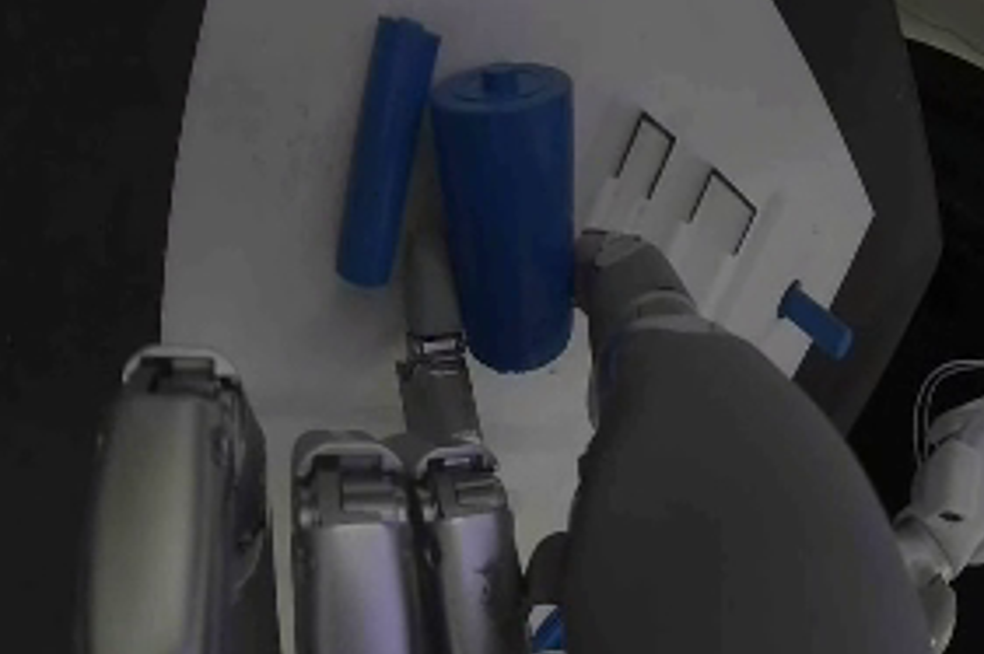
Does the thick blue cylinder seen at column 509, row 127 measure less than 2 centimetres from side to side? Reply YES or NO. -> NO.
